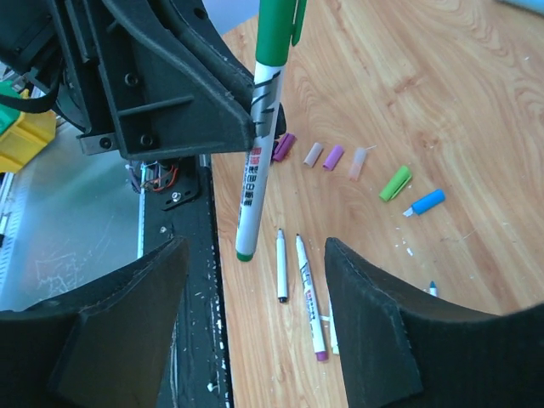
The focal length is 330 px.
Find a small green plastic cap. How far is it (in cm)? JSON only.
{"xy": [244, 258], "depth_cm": 16.7}
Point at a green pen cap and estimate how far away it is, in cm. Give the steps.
Location: (403, 176)
Endpoints: (384, 200), (409, 168)
Apparent size = √((409 - 384)² + (200 - 168)²) = 41 px
Physical size ≈ 4.2 cm
Depth = focal length · physical size / apparent size = 330 · 4.2 / 41 = 33.8 cm
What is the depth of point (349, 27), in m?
0.49
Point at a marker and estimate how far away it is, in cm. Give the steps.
Location: (310, 297)
Endpoints: (297, 234), (322, 360)
Apparent size = √((322 - 297)² + (360 - 234)²) = 128 px
Physical size ≈ 12.9 cm
Depth = focal length · physical size / apparent size = 330 · 12.9 / 128 = 33.3 cm
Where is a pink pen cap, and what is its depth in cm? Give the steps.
Location: (329, 165)
Endpoints: (326, 169), (340, 146)
Apparent size = √((340 - 326)² + (169 - 146)²) = 27 px
Physical size ≈ 3.3 cm
Depth = focal length · physical size / apparent size = 330 · 3.3 / 27 = 40.3 cm
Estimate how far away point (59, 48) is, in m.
0.21
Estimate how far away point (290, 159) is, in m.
0.43
